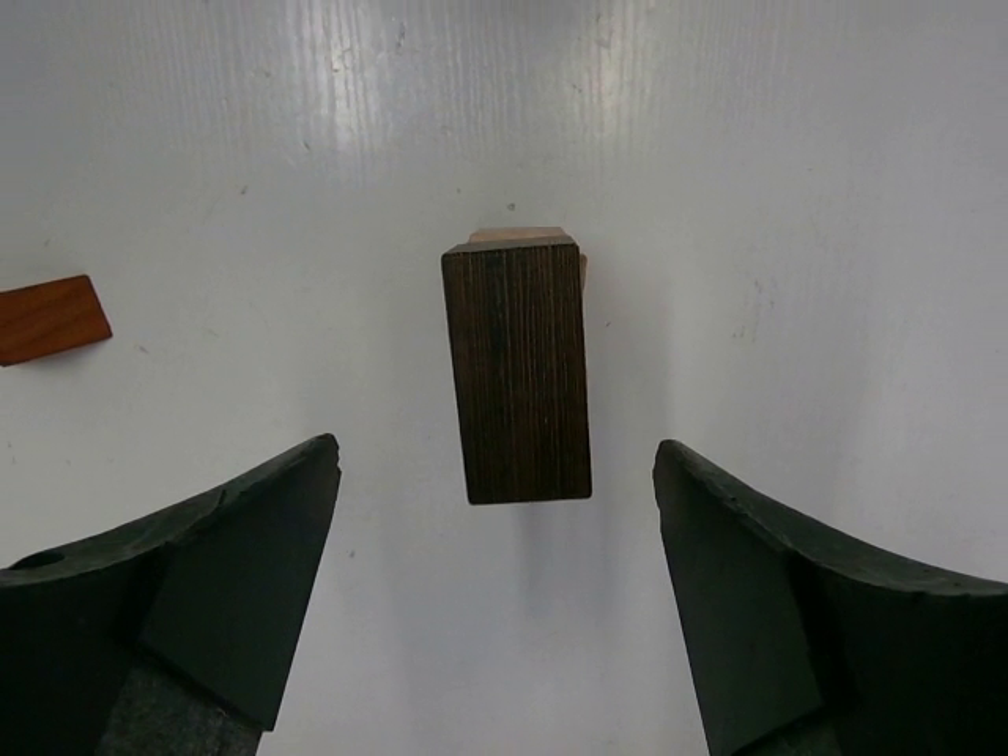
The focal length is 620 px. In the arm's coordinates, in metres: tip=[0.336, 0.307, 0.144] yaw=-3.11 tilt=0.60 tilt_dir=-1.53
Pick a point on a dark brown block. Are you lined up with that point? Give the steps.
Dark brown block: at (517, 370)
Where the gripper would land, going straight down: (494, 451)
Gap right in the image ≈ 0.006 m
Gap up in the image ≈ 0.021 m
Image right, in the arm's axes = (cos(yaw), sin(yaw)) = (cos(-3.11), sin(-3.11)) = (-1.000, -0.032)
Image up, in the arm's axes = (-sin(yaw), cos(yaw)) = (0.032, -1.000)
Move = gap right · image right + gap up · image up = 0.006 · (-1.000, -0.032) + 0.021 · (0.032, -1.000) = (-0.005, -0.021) m
Goal = tip + move = (0.336, 0.307) + (-0.005, -0.021) = (0.331, 0.286) m
Distance to move = √((-0.005)² + (-0.021)²) = 0.022 m
Lined up (within 0.02 m)? 0.022 ≥ 0.02, so no
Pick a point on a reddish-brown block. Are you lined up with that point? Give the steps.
Reddish-brown block: at (48, 318)
Where the gripper would land, going straight down: (494, 451)
Gap right in the image ≈ -0.198 m
Gap up in the image ≈ 0.011 m
Image right, in the arm's axes = (cos(yaw), sin(yaw)) = (cos(-3.11), sin(-3.11)) = (-1.000, -0.032)
Image up, in the arm's axes = (-sin(yaw), cos(yaw)) = (0.032, -1.000)
Move = gap right · image right + gap up · image up = -0.198 · (-1.000, -0.032) + 0.011 · (0.032, -1.000) = (0.198, -0.005) m
Goal = tip + move = (0.336, 0.307) + (0.198, -0.005) = (0.534, 0.302) m
Distance to move = √(0.198² + (-0.005)²) = 0.198 m
Lined up (within 0.02 m)? 0.198 ≥ 0.02, so no
